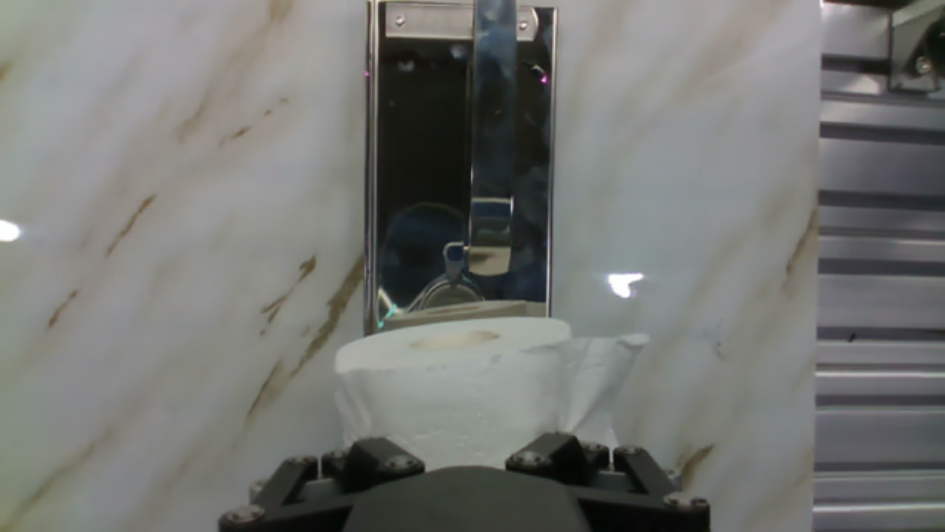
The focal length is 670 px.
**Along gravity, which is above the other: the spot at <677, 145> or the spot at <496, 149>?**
the spot at <496, 149>

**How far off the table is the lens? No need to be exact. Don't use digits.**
fourteen inches

